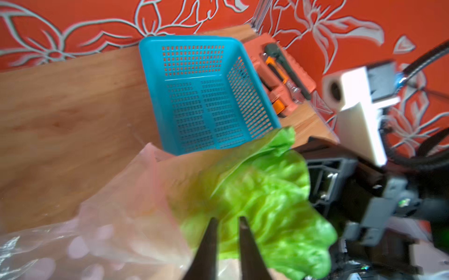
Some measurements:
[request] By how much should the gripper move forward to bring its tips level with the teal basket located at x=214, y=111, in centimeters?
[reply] 37.7 cm more.
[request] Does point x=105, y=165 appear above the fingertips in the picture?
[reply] Yep.
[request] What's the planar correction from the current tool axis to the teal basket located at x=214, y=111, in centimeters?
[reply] It's 3.7 cm left and 6.0 cm down in the gripper's frame.
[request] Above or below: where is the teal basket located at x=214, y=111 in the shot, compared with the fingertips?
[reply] In the shot, the teal basket located at x=214, y=111 is above the fingertips.
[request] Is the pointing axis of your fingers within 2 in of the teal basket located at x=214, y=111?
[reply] nope
